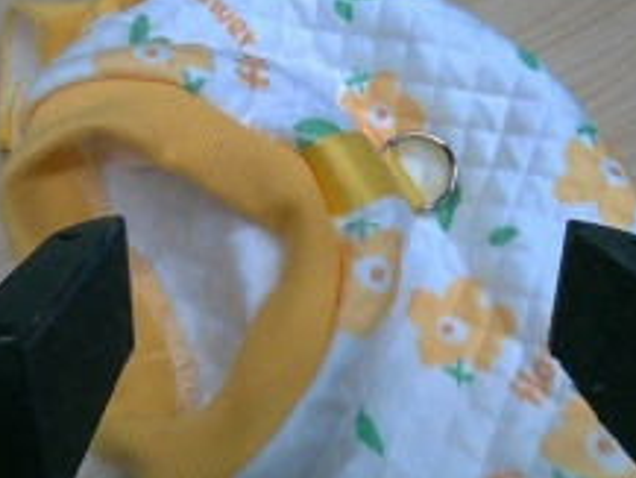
Q: The spot at (467, 312) is how far from the camera, in inches? Return JSON.
A: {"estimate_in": 6.8}
Q: Camera-wise, the spot at (388, 450) or the spot at (33, 473), which is closer? Return JSON.
A: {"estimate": "spot at (33, 473)"}
Q: Which is farther out, the spot at (634, 268) or the spot at (271, 265)? Return JSON.
A: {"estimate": "spot at (271, 265)"}
Q: What's the distance to the spot at (77, 112) from the camera position, in inches? Return JSON.
A: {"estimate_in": 5.8}
Q: Compute the depth of the spot at (159, 315) in camera coordinates. In inches, please. Return JSON.
A: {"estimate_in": 6.7}
